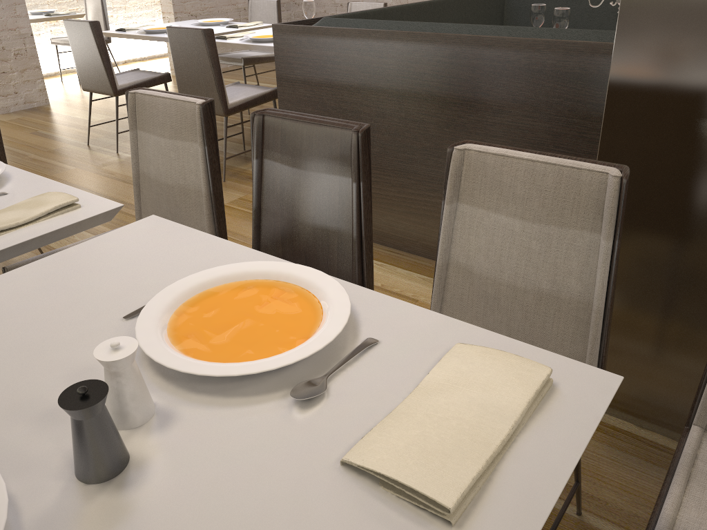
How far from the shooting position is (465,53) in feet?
7.61

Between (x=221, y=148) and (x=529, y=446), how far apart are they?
13.3 feet

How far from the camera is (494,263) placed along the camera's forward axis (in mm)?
1295

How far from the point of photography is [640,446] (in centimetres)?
171

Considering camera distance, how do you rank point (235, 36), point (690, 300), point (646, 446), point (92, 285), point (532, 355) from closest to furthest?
point (532, 355) → point (92, 285) → point (690, 300) → point (646, 446) → point (235, 36)

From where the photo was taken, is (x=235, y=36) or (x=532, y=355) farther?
(x=235, y=36)

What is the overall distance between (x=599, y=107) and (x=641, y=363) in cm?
89

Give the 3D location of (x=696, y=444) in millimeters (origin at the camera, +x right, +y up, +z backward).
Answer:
(610, -364, -1089)

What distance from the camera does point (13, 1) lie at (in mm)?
5530

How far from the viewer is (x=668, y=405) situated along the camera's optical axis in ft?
5.60

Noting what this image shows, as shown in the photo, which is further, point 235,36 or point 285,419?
point 235,36

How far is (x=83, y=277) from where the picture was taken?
1.11 meters

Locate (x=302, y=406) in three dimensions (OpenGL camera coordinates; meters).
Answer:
(-0.06, -0.21, -0.78)

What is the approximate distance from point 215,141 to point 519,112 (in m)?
1.14

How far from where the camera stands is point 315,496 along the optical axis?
648 millimetres

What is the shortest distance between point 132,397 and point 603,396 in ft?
1.92

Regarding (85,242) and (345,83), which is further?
(345,83)

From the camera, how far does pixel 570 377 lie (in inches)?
32.0

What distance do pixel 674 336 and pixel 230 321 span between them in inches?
49.6

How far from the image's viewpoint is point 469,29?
243 cm

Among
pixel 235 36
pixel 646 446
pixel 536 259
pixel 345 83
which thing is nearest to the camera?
pixel 536 259

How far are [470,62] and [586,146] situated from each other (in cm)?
54

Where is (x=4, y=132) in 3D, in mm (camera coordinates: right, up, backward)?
(-2895, 890, -5075)
